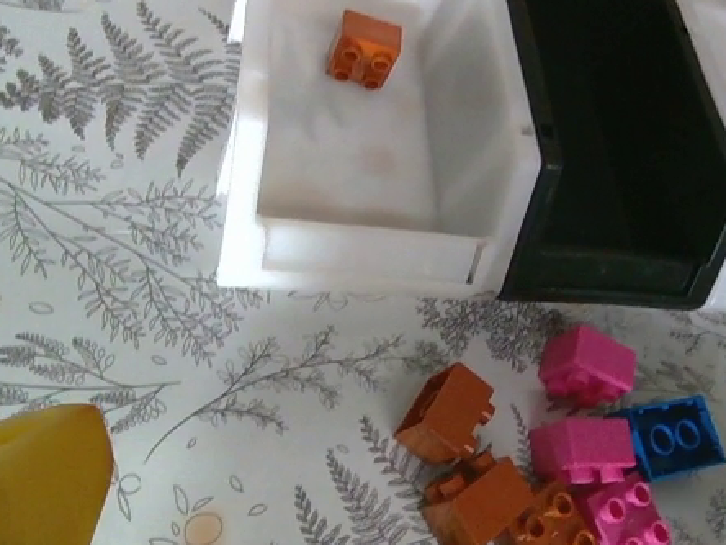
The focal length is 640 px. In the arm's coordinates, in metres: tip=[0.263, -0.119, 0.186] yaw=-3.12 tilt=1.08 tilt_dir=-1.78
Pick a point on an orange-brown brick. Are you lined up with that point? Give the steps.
Orange-brown brick: at (484, 491)
Where the gripper would land if lowered vertically: (236, 536)
Offset right in the picture ≈ 0.084 m
Offset up in the picture ≈ 0.015 m
Picture right, in the arm's axes = (cos(yaw), sin(yaw)) = (cos(-3.12), sin(-3.12)) = (-1.000, -0.022)
Picture up, in the arm's axes = (-sin(yaw), cos(yaw)) = (0.022, -1.000)
Move = offset right × picture right + offset up × picture up = 0.084 × (-1.000, -0.022) + 0.015 × (0.022, -1.000) = (-0.084, -0.017) m
Goal = tip + move = (0.263, -0.119) + (-0.084, -0.017) = (0.179, -0.136) m
Distance to move = √((-0.084)² + (-0.017)²) = 0.086 m
Lined up (within 0.02 m)? 0.086 ≥ 0.02, so no
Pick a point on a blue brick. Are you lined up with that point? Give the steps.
Blue brick: at (674, 432)
Where the gripper would land if lowered vertically: (236, 536)
Offset right in the picture ≈ 0.190 m
Offset up in the picture ≈ 0.046 m
Picture right, in the arm's axes = (cos(yaw), sin(yaw)) = (cos(-3.12), sin(-3.12)) = (-1.000, -0.022)
Picture up, in the arm's axes = (-sin(yaw), cos(yaw)) = (0.022, -1.000)
Move = offset right × picture right + offset up × picture up = 0.190 × (-1.000, -0.022) + 0.046 × (0.022, -1.000) = (-0.189, -0.050) m
Goal = tip + move = (0.263, -0.119) + (-0.189, -0.050) = (0.074, -0.169) m
Distance to move = √((-0.189)² + (-0.050)²) = 0.196 m
Lined up (within 0.02 m)? 0.196 ≥ 0.02, so no
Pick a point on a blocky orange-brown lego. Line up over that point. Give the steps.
Blocky orange-brown lego: at (452, 405)
Where the gripper would land if lowered vertically: (236, 536)
Offset right in the picture ≈ 0.072 m
Offset up in the picture ≈ 0.045 m
Picture right, in the arm's axes = (cos(yaw), sin(yaw)) = (cos(-3.12), sin(-3.12)) = (-1.000, -0.022)
Picture up, in the arm's axes = (-sin(yaw), cos(yaw)) = (0.022, -1.000)
Move = offset right × picture right + offset up × picture up = 0.072 × (-1.000, -0.022) + 0.045 × (0.022, -1.000) = (-0.071, -0.047) m
Goal = tip + move = (0.263, -0.119) + (-0.071, -0.047) = (0.192, -0.166) m
Distance to move = √((-0.071)² + (-0.047)²) = 0.085 m
Already lined up (within 0.02 m)? 0.085 ≥ 0.02, so no
